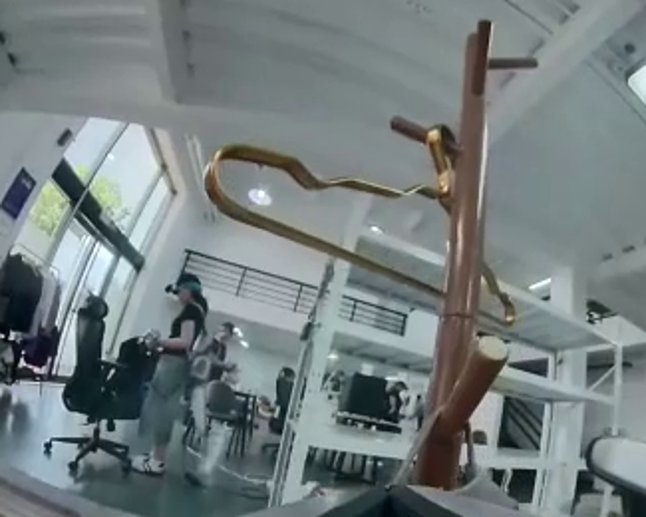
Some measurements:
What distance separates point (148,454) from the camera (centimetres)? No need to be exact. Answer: 194 centimetres
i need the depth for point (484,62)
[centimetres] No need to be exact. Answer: 32 centimetres
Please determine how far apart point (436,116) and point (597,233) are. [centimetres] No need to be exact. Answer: 170 centimetres
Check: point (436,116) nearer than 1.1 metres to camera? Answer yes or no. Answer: No
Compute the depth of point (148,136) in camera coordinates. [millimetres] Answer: 4783 millimetres
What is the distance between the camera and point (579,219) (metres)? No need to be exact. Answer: 1.91 metres
